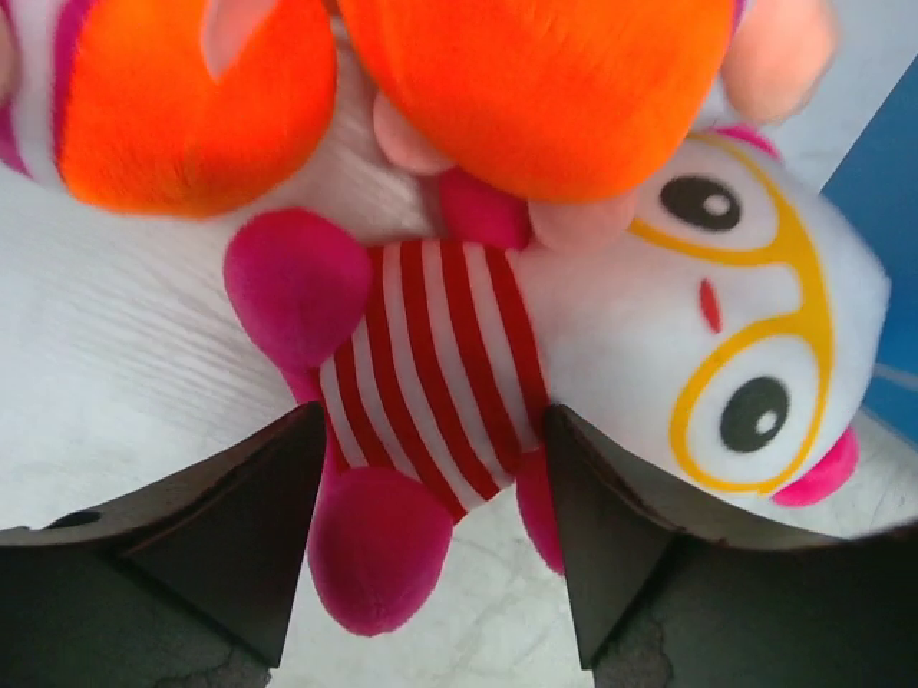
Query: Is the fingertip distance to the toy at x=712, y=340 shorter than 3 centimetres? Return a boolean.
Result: false
